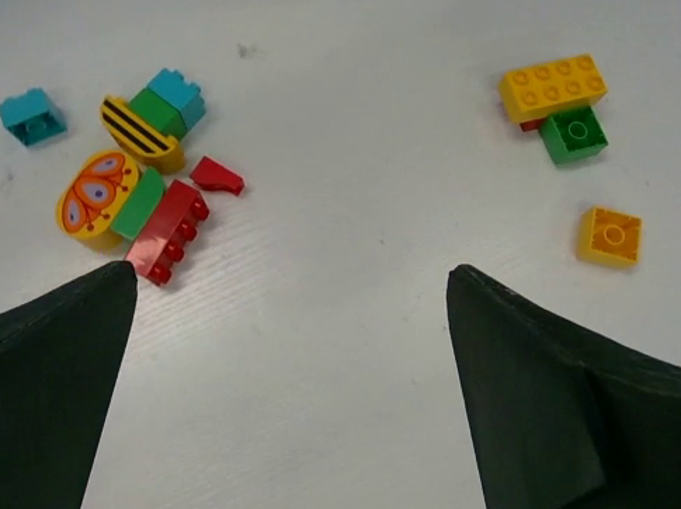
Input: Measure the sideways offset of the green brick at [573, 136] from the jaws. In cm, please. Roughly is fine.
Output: 19 cm right
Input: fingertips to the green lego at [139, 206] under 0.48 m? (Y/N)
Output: Y
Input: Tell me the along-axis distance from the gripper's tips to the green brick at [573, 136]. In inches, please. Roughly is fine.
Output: 8 in
